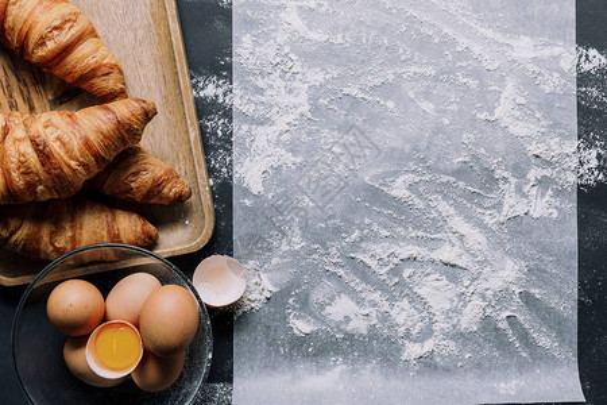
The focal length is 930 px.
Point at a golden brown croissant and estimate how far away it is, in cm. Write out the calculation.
Position in the image: (140, 178)
Endpoints: (95, 176), (189, 186)
Size in the image = √((189 - 95)² + (186 - 176)²) = 95 px
Actual size ≈ 7.9 cm
Depth = focal length · actual size / size in the image = 930 · 7.9 / 95 = 77.3 cm
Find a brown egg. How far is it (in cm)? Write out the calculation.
Position in the image: (169, 320)
Endpoints: (159, 355), (178, 286)
Size in the image = √((178 - 159)² + (355 - 286)²) = 72 px
Actual size ≈ 5.5 cm
Depth = focal length · actual size / size in the image = 930 · 5.5 / 72 = 71.0 cm
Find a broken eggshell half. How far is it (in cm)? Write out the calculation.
Position in the image: (219, 281)
Endpoints: (193, 276), (246, 286)
Size in the image = √((246 - 193)² + (286 - 276)²) = 54 px
Actual size ≈ 4.7 cm
Depth = focal length · actual size / size in the image = 930 · 4.7 / 54 = 80.9 cm
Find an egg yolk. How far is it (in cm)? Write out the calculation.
Position in the image: (116, 347)
Endpoints: (93, 355), (139, 339)
Size in the image = √((139 - 93)² + (355 - 339)²) = 49 px
Actual size ≈ 3.8 cm
Depth = focal length · actual size / size in the image = 930 · 3.8 / 49 = 72.1 cm
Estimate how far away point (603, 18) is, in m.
0.839
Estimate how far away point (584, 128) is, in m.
0.838
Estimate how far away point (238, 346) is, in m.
0.814
